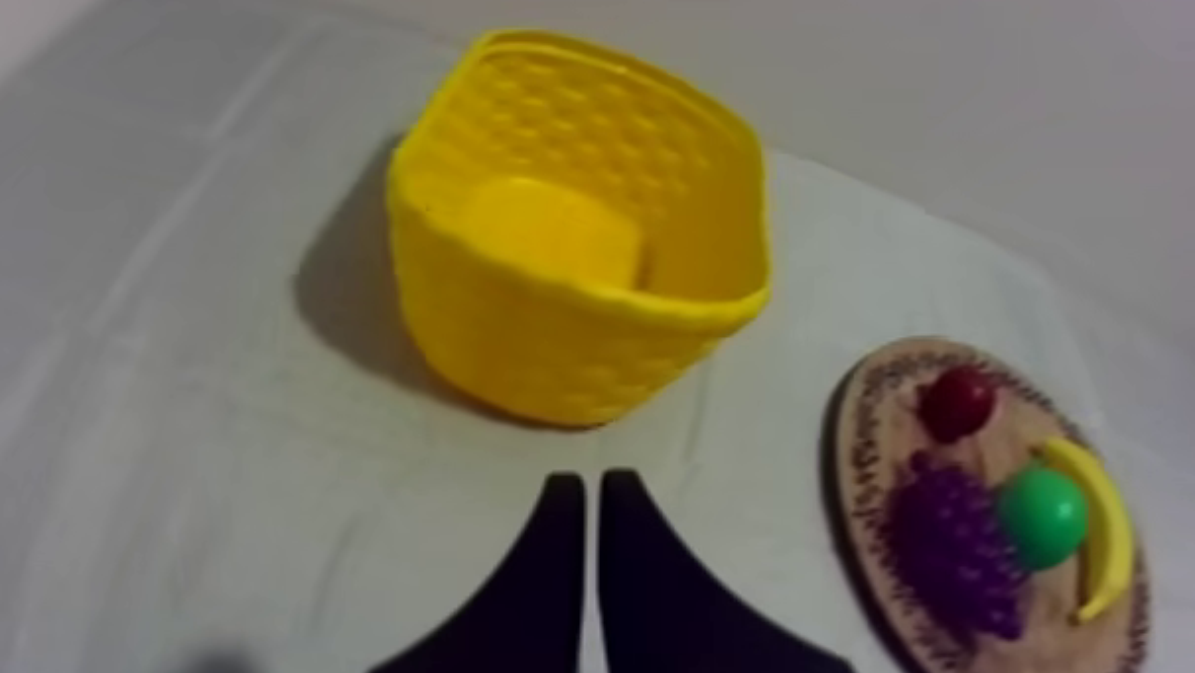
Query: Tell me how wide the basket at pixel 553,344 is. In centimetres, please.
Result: Approximately 18.3 cm
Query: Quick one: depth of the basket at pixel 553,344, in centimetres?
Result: Approximately 35.0 cm
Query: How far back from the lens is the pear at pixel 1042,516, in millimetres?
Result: Approximately 420 mm
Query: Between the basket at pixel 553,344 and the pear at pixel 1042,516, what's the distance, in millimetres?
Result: Approximately 339 mm
